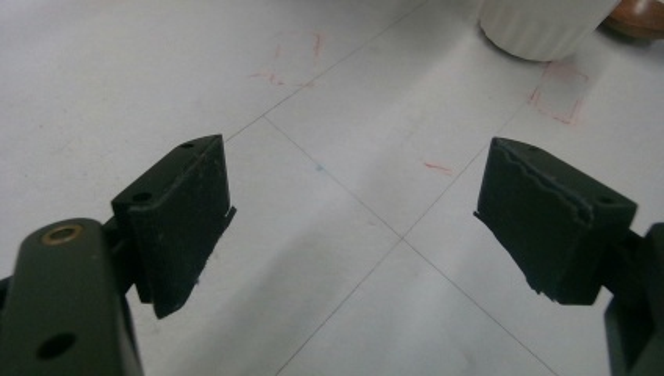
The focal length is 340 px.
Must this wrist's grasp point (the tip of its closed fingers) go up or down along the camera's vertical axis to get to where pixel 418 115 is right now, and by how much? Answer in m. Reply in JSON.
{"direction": "up", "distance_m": 0.034}

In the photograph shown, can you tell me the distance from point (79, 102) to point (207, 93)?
6.4 cm

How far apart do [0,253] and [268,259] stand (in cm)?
10.6

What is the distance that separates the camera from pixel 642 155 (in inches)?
6.85

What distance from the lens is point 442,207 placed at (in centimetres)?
15.5

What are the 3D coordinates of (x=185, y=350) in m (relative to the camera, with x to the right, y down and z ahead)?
(-0.053, 0.058, 0.122)

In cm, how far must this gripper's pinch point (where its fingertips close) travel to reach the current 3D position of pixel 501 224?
4.7

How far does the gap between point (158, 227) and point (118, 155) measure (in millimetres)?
113

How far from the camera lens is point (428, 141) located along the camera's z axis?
17.3 cm

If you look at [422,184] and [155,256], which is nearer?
[155,256]

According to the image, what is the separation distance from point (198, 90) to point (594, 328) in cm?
21.0

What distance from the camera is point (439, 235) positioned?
14.9 centimetres

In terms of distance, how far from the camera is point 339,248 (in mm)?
144

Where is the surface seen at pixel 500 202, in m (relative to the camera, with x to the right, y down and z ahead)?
(0.046, 0.004, 0.092)

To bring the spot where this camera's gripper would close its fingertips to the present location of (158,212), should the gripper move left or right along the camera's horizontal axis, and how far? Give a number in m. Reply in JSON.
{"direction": "left", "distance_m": 0.040}

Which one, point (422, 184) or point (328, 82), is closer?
point (422, 184)

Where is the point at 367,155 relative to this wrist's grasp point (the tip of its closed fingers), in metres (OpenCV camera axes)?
(0.012, -0.011, 0.059)

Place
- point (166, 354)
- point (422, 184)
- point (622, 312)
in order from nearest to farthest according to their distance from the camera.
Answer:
point (622, 312) < point (166, 354) < point (422, 184)

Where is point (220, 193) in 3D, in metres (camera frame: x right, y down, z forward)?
(-0.032, 0.001, 0.098)

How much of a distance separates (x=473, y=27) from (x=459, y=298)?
0.17 meters

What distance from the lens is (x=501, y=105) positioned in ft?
0.61

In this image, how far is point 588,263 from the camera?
69mm

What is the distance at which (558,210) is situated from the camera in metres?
0.07

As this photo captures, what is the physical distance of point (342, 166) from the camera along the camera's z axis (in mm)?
163

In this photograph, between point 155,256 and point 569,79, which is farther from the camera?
point 569,79

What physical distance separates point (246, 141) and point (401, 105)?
0.08m

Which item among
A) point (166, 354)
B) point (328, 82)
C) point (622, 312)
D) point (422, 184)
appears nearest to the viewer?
point (622, 312)
